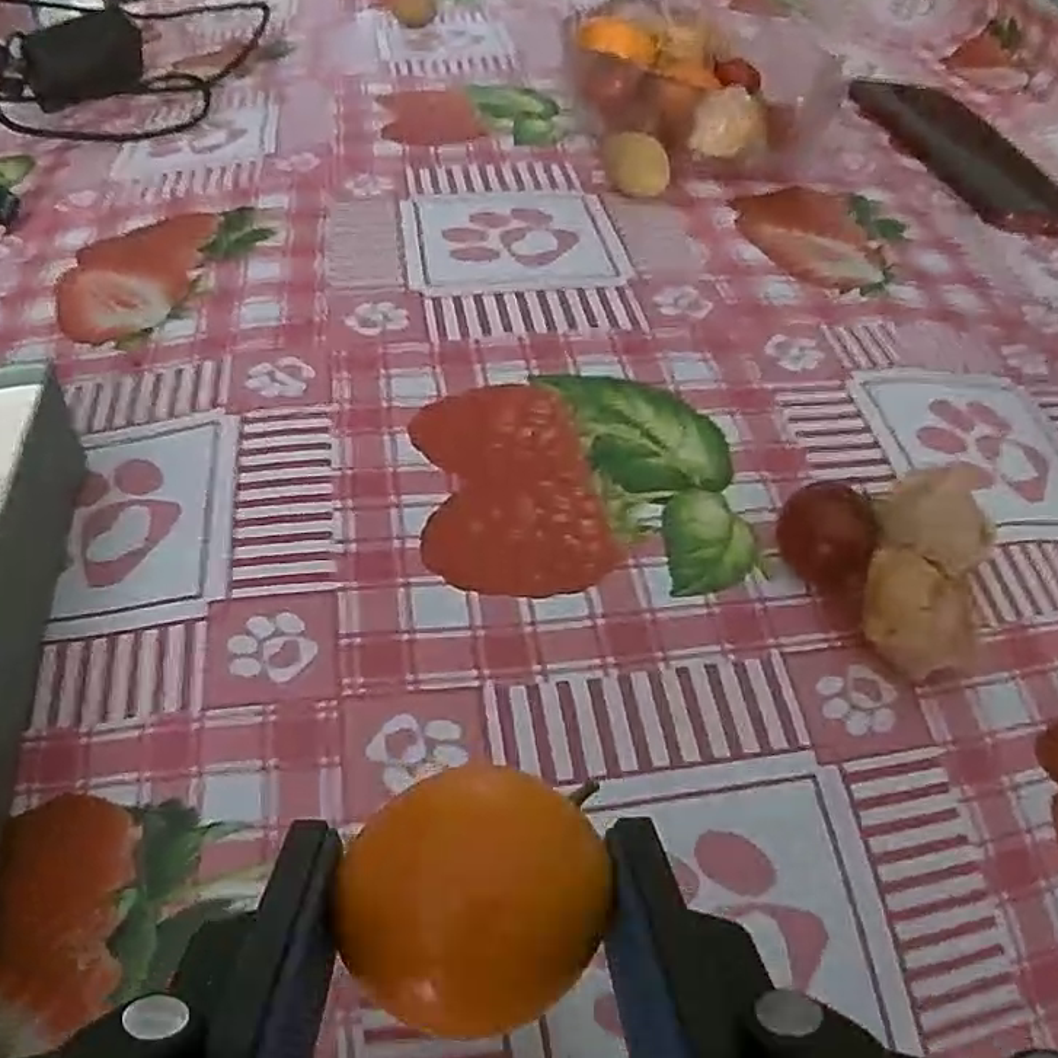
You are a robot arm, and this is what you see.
Question: Would the left arm have the shorter reach to the dark phone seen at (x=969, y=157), if arms stood at the photo's left and right edges? Return JSON.
Answer: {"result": "no"}

Question: If a bug swapped left and right in a detector, which object would it wrongly call the left one, the dark phone or the orange seen at (x=476, y=887)? Return JSON.
Answer: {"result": "the dark phone"}

Question: With view-space z negative in front of the camera, would the dark phone or the orange seen at (x=476, y=887) have a z of greater magnitude? Answer the orange seen at (x=476, y=887) or the dark phone. Return JSON.
Answer: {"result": "the dark phone"}

